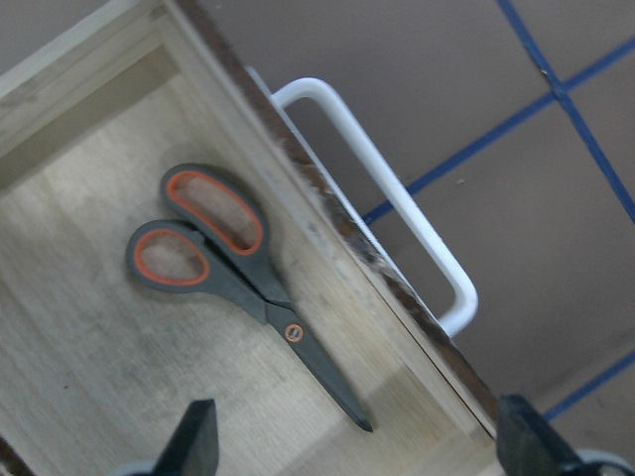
Question: I want to know how far the point at (261, 302) is from the camera. (Unit: cm) Digits only.
Answer: 27.1

Question: Depth reading at the point at (14, 414)? (Unit: cm) Digits only.
Answer: 26.4

Question: How far is the point at (256, 151) located from the point at (176, 35)? (Unit: cm) Digits only.
Answer: 7.1

Question: How far into the scene is the point at (439, 445), counting from the camera? (Unit: cm) Digits only.
Answer: 29.2

Question: How far is the point at (14, 414) to the point at (261, 302)? (Unit: cm) Digits only.
Answer: 15.6

